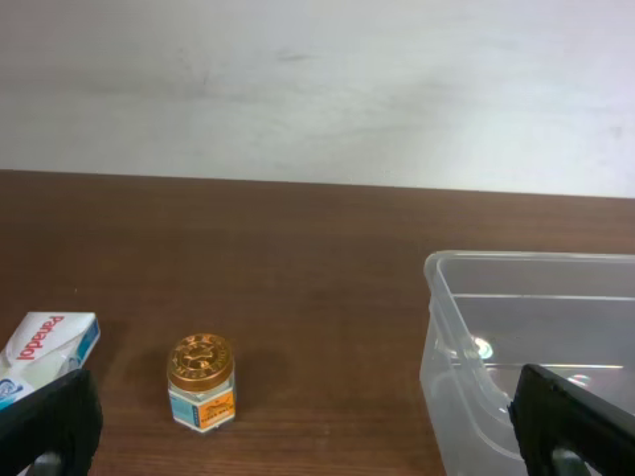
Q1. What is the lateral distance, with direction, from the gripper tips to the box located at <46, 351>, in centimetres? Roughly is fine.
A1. Taken left-right from the claw, the box located at <46, 351> is located 18 centimetres left.

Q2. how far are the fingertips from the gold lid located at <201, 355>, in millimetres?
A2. The Euclidean distance from the gripper fingertips to the gold lid located at <201, 355> is 184 millimetres.

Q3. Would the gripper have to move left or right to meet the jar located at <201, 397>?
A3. To reach the jar located at <201, 397>, the hand has to go left.

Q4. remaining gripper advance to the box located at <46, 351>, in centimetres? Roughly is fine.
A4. Looking down the gripper's axis, the fingertips are behind the box located at <46, 351> by 15 centimetres.

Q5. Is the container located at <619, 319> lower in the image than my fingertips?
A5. No.

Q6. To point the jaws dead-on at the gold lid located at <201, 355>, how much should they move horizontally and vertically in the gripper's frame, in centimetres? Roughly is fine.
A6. Aligning the claw with the gold lid located at <201, 355> in the gripper's frame takes 7 centimetres left and 11 centimetres down.

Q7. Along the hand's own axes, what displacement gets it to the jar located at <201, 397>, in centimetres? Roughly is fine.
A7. In the gripper frame, the offset from the fingertips to the jar located at <201, 397> is 6 centimetres left, 12 centimetres down and 12 centimetres forward.

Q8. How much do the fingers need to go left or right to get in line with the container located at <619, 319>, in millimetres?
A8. The lateral offset of the container located at <619, 319> from the gripper fingertips is 223 millimetres right.

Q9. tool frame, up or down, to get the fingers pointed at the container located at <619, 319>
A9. To aim directly at the container located at <619, 319>, the end effector must shift, in its own frame, down.

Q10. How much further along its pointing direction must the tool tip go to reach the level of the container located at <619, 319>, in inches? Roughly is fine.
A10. To be level with the container located at <619, 319>, the gripper must still advance 7 inches.

